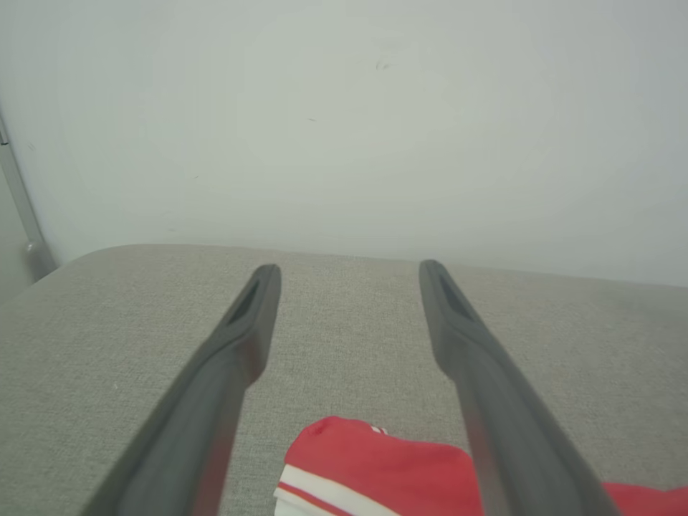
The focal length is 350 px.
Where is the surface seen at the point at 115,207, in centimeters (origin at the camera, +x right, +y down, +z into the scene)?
(-45.4, -10.2, 71.8)

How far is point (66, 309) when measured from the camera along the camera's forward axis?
0.38 meters

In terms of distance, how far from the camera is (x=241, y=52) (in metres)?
0.56

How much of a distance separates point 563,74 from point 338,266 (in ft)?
1.57

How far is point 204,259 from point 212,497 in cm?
46.2

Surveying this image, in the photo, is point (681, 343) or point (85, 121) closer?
point (681, 343)

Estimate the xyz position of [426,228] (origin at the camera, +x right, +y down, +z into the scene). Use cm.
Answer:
(15.9, -5.8, 67.8)

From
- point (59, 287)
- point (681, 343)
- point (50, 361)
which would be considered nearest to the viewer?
point (50, 361)

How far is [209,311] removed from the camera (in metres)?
0.38

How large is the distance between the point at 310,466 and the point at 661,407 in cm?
30.1

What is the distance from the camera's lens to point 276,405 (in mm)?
278

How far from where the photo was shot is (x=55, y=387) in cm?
28.9

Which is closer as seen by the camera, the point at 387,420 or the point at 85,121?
the point at 387,420

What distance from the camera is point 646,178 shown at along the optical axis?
1.955 feet

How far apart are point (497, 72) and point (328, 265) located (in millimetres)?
413

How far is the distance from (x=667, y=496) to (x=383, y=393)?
0.675 ft

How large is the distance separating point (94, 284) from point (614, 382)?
0.56 meters

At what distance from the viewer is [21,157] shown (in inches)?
26.86

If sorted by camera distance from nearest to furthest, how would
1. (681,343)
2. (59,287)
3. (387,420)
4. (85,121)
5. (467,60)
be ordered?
(387,420) < (681,343) < (59,287) < (467,60) < (85,121)

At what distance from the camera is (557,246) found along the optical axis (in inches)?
26.52

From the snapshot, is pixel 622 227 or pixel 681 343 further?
pixel 622 227

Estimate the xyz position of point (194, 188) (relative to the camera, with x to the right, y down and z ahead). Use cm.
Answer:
(-28.3, -13.4, 68.1)

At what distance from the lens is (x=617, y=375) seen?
31.5 centimetres
